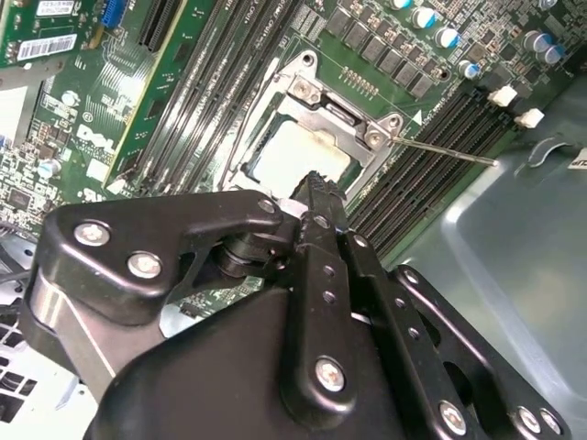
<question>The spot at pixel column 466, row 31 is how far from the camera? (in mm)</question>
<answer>171 millimeters</answer>
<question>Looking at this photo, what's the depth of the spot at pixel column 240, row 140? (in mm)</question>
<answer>197 millimeters</answer>
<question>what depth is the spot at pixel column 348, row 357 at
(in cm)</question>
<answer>7 centimeters</answer>
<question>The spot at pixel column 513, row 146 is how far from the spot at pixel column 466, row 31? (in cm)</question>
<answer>7 centimeters</answer>
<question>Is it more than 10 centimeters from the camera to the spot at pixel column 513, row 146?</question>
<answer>yes</answer>
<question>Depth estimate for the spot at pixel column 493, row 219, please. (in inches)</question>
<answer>8 inches</answer>
